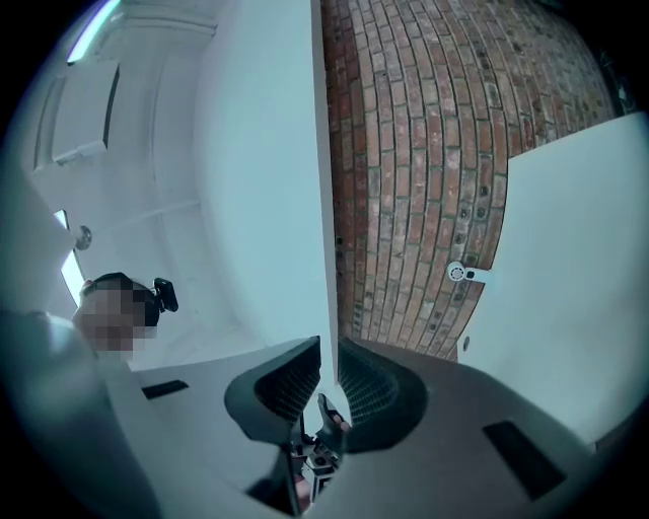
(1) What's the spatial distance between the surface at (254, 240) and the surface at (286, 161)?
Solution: 540 mm
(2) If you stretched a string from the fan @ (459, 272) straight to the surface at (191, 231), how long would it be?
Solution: 2110 mm
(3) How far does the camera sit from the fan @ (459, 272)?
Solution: 429 mm
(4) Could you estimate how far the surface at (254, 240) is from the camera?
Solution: 921 mm
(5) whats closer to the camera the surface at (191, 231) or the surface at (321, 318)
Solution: The surface at (321, 318)
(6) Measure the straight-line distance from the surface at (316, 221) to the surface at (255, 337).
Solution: 1755 mm
